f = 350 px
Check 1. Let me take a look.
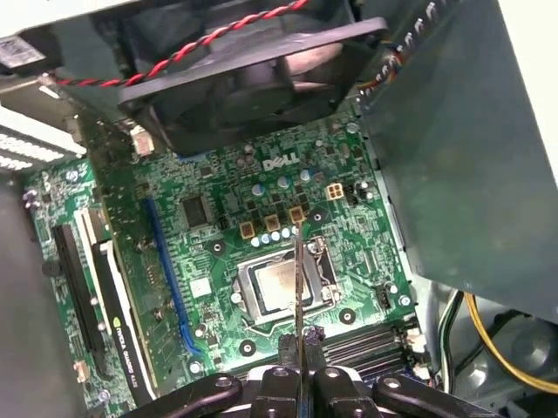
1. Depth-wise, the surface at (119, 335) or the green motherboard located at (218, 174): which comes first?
The surface at (119, 335).
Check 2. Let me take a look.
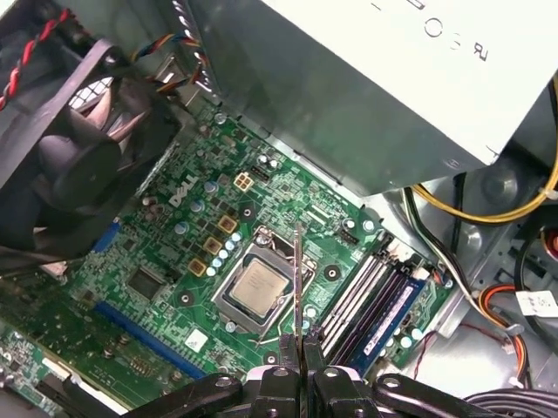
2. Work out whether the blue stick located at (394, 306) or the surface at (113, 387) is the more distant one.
The blue stick located at (394, 306).
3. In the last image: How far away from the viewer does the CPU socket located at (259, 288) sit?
About 241 millimetres.
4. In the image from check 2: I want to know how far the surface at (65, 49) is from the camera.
About 107 millimetres.
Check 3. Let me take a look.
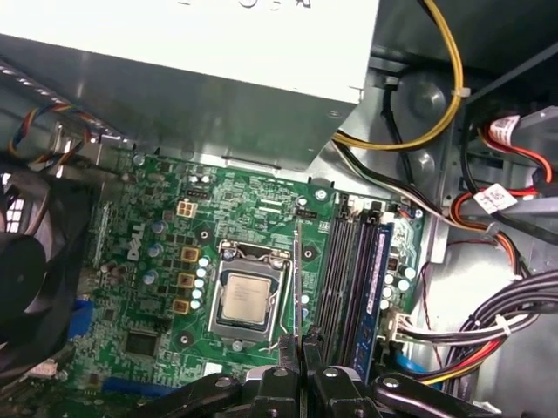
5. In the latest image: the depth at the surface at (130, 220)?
About 244 millimetres.
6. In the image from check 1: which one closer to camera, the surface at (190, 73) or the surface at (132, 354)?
The surface at (190, 73).
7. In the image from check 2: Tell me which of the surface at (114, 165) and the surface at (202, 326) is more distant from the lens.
The surface at (202, 326).
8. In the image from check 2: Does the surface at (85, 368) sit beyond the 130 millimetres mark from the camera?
Yes.
